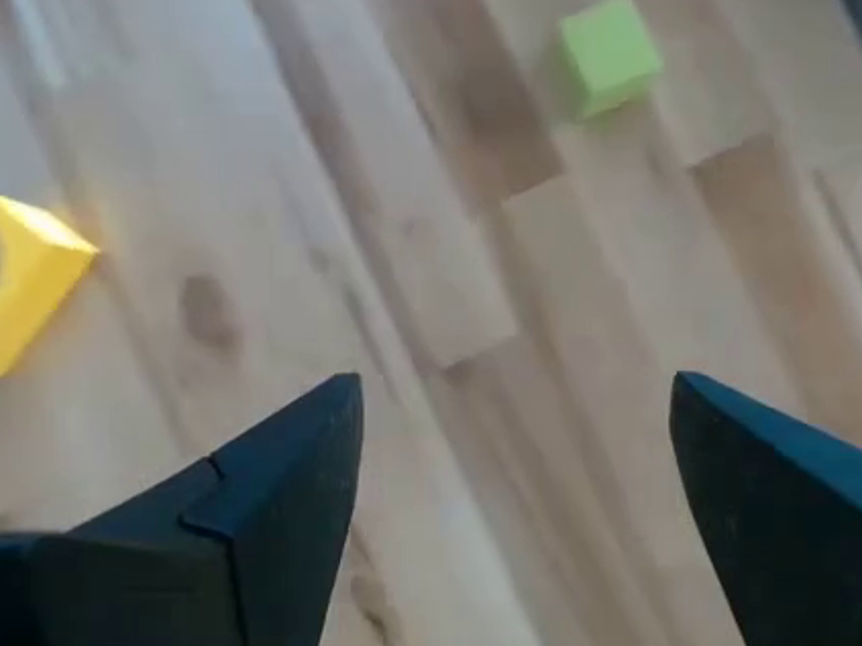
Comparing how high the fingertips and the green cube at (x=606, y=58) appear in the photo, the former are lower.
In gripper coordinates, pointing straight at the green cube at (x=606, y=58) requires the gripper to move up.
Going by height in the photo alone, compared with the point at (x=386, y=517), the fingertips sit higher.
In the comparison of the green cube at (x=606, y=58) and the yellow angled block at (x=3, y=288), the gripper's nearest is the green cube.
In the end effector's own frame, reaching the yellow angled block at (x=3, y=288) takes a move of 17.1 cm left, 2.5 cm down and 11.7 cm forward.
